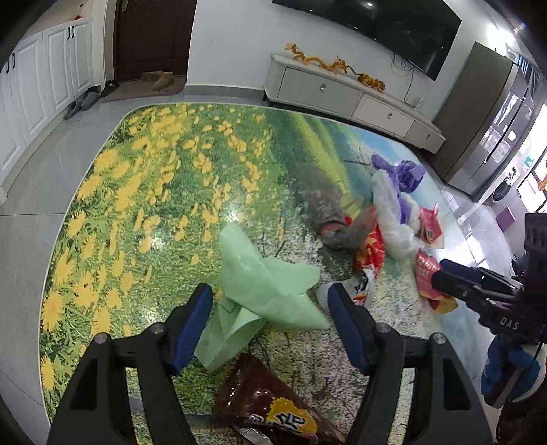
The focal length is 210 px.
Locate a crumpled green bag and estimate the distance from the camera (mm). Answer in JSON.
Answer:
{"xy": [270, 284], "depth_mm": 108}

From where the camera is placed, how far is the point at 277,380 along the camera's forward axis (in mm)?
101

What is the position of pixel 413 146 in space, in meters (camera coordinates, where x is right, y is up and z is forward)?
(1.483, 0.875, 1.683)

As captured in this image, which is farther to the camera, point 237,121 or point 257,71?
point 257,71

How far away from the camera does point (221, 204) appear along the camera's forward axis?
18.1 centimetres

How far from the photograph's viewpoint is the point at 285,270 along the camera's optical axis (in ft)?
0.40

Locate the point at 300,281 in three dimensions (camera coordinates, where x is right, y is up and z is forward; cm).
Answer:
(1.7, -2.9, 11.7)

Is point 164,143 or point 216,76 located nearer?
point 164,143

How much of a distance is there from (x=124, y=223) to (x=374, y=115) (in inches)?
68.81

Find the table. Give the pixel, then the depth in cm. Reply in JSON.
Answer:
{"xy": [103, 212], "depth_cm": 14.7}

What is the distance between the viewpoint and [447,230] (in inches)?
10.10

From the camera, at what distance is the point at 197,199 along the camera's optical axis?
178 millimetres

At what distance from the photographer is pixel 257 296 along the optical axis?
4.20 inches

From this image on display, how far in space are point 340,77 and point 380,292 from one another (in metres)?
1.50

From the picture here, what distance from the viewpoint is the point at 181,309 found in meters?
0.09

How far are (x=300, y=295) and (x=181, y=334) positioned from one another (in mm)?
63

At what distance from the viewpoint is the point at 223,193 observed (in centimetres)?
18.9

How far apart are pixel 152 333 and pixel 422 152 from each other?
265.1 cm

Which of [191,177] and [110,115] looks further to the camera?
[110,115]
